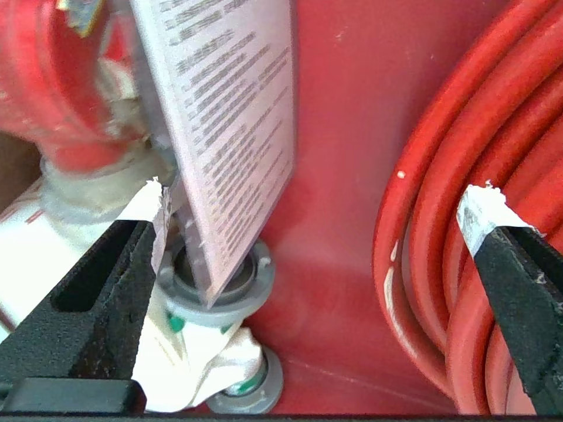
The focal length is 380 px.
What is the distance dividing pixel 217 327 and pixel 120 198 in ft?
0.466

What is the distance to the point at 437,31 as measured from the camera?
8.30 inches

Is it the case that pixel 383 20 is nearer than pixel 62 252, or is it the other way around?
pixel 383 20

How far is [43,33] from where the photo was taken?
0.164 m

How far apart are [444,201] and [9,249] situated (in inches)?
12.03

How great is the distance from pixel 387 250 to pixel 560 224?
4.33 inches

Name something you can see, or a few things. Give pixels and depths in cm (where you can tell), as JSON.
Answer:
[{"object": "grey coupling", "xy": [229, 313], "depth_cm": 30.3}, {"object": "card", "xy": [226, 118]}]

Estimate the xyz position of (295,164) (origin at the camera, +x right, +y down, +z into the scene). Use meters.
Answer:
(0.011, -0.037, 0.302)

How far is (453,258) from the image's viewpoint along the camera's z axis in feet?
0.693

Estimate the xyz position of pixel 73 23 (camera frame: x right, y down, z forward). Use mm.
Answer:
(-93, -84, 169)

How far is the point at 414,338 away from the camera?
26.6cm

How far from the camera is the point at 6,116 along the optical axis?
19.3cm

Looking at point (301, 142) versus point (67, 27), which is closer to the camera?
point (67, 27)

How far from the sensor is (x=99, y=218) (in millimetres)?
238

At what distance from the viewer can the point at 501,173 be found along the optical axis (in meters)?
0.173

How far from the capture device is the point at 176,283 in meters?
0.311

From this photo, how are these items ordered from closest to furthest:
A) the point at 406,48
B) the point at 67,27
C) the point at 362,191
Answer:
the point at 67,27
the point at 406,48
the point at 362,191

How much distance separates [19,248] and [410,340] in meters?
0.296
